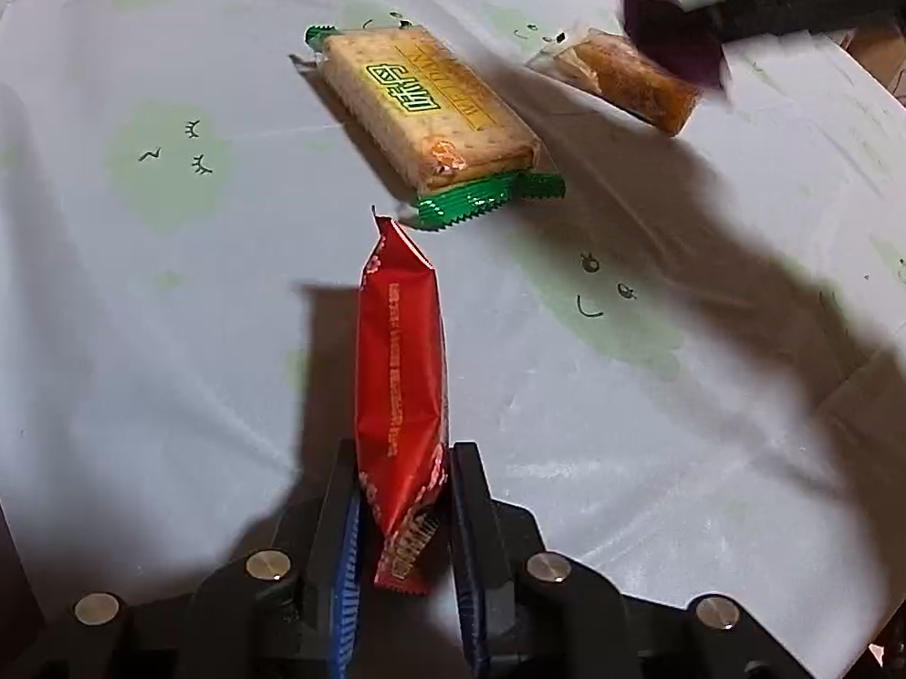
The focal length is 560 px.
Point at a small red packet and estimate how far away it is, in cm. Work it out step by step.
Pixel: (400, 411)
Edge pixels: (355, 404), (446, 404)
Size in pixels = 446 - 355 = 91 px
Physical size ~ 1.8 cm
Depth = focal length * physical size / size in pixels = 560 * 1.8 / 91 = 11.1 cm
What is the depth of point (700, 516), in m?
0.132
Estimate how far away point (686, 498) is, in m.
0.135
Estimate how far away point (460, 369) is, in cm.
14.7
